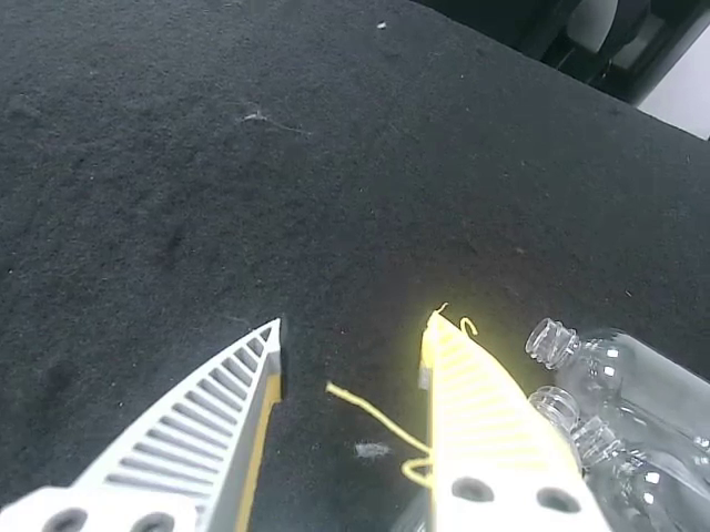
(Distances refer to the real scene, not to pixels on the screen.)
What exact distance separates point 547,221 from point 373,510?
0.628ft

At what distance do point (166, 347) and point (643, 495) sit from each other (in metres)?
0.184

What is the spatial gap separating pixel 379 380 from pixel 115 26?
0.866 ft

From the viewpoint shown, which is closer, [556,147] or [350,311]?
[350,311]

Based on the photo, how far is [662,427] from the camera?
179 mm

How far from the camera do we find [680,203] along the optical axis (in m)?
0.339

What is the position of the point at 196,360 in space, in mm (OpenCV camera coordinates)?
(-57, 40, 200)

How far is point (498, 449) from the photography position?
8.9 centimetres

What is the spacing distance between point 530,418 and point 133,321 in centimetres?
16.2

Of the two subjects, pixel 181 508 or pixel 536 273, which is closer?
pixel 181 508

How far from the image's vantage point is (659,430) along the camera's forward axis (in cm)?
17.9

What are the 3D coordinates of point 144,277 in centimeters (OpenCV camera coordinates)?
(-8.4, 0.8, 21.7)

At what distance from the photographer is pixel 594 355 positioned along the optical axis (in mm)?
201

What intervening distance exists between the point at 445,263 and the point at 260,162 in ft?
0.365

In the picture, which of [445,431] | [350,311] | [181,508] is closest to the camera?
[181,508]

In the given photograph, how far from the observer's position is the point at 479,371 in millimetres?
112

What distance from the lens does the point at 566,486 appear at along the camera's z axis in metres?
0.079

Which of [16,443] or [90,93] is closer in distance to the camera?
[16,443]

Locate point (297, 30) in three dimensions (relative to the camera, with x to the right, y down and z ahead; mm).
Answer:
(-30, -158, 349)

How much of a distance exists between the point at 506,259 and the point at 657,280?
94 mm

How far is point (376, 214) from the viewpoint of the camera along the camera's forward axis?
0.873 feet

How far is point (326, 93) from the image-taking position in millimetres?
315

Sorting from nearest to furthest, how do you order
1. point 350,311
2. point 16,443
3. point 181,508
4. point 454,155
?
point 181,508 → point 16,443 → point 350,311 → point 454,155
